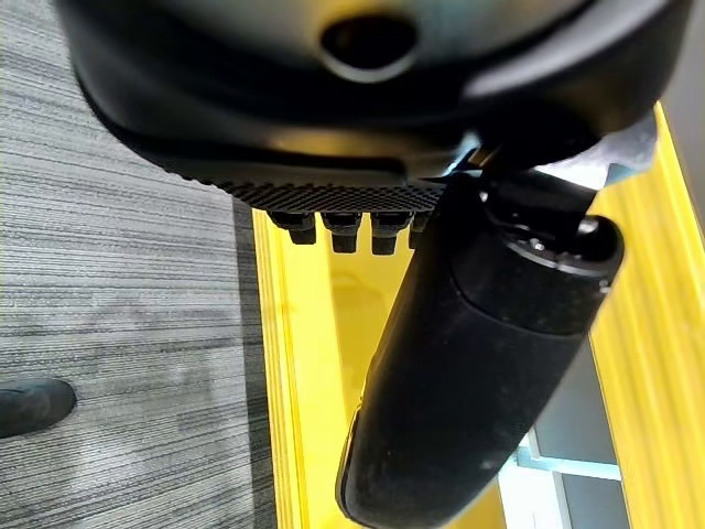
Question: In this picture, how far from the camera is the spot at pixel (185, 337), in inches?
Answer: 20.5 in

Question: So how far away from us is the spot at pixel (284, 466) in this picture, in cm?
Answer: 42.0 cm

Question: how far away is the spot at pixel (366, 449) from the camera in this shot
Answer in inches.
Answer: 3.4 in

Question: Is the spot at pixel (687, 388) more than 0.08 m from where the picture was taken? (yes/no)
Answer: yes

